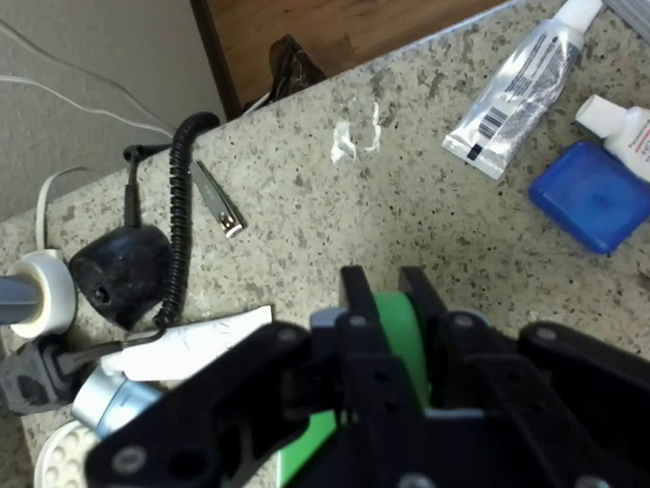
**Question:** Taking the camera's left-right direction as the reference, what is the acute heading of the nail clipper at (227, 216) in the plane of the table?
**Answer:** 55 deg

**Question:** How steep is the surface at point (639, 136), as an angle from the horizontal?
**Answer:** 30 deg

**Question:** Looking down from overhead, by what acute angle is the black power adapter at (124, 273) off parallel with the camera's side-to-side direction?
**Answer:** 84 deg

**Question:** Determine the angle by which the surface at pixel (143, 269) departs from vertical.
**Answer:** 31 deg

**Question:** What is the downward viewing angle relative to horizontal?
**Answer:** 78 deg

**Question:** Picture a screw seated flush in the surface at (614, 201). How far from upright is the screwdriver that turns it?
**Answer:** 1 deg

